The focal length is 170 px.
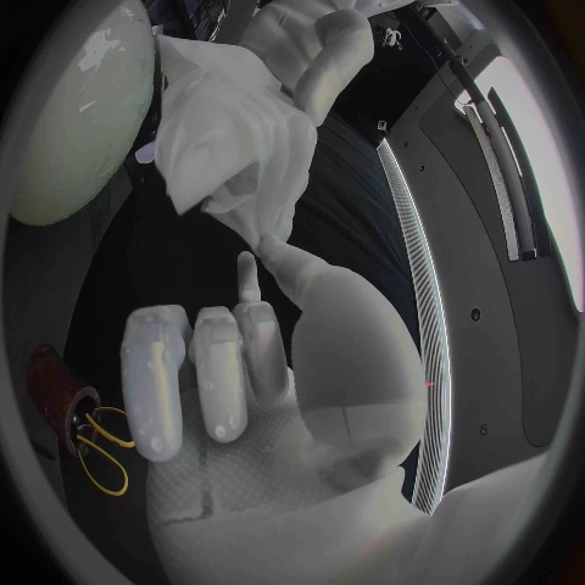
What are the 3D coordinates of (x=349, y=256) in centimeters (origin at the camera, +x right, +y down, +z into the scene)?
(35.5, -16.5, 90.1)

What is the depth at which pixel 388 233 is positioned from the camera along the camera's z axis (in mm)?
1264

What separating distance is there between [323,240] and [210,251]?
0.558 meters

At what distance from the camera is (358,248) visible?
3.201 ft

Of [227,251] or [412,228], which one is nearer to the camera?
[227,251]

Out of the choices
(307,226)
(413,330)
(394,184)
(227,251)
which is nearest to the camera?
(227,251)

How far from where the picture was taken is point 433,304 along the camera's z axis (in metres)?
1.042

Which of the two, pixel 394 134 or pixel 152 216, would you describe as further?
pixel 394 134

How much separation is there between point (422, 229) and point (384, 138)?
157.5 centimetres

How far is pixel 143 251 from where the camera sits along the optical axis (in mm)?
420

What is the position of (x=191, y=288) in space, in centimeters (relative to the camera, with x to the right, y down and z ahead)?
(-31.3, -1.0, 48.0)

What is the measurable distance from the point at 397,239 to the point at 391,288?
56.1cm

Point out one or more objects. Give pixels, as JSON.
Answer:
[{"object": "sheet mask", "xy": [233, 135]}]

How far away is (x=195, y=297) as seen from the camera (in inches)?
18.85

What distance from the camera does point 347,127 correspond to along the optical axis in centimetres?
163.9

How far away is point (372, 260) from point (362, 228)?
19.8cm

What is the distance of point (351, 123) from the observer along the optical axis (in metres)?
1.759

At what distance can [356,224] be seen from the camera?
103.4 cm
